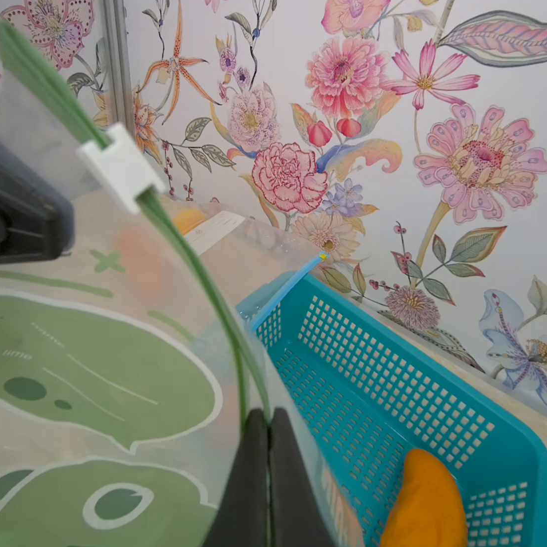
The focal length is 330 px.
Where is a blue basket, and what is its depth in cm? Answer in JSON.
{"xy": [382, 404], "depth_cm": 45.1}
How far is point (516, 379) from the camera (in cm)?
54.0
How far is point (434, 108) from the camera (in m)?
0.445
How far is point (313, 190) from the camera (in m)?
0.594
